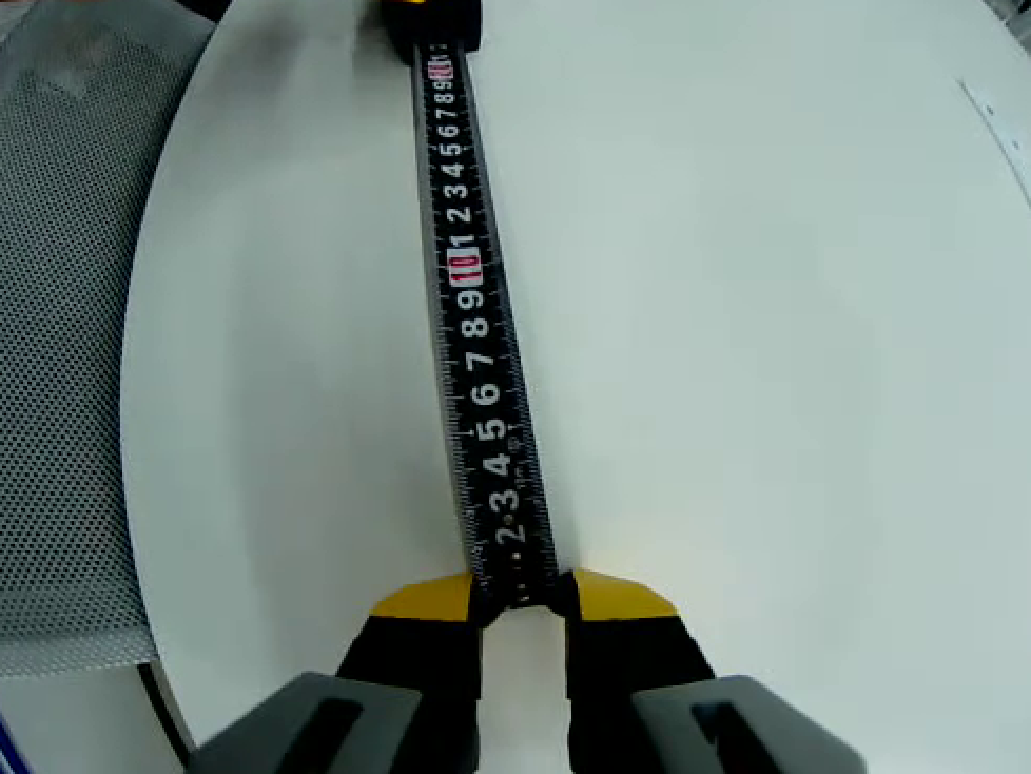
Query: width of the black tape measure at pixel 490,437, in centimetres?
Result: 2.2
